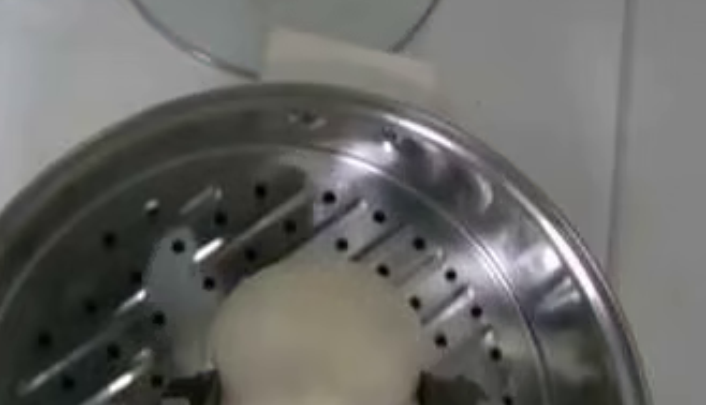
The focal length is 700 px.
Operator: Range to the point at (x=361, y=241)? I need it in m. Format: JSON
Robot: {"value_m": 0.363}
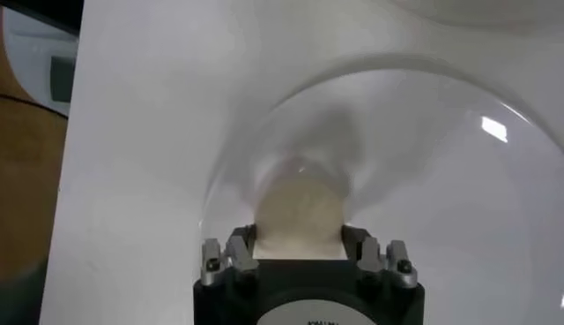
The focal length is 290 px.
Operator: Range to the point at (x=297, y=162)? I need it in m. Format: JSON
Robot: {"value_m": 0.243}
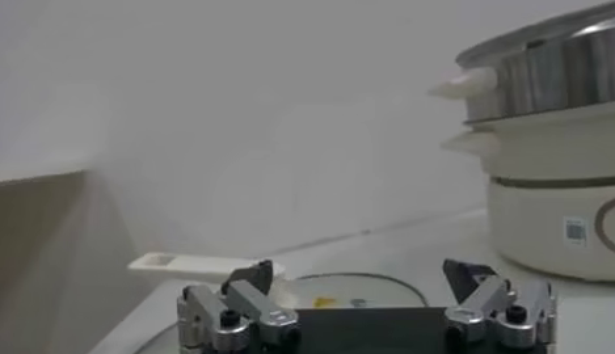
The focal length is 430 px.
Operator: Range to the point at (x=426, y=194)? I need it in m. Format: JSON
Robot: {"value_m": 0.702}
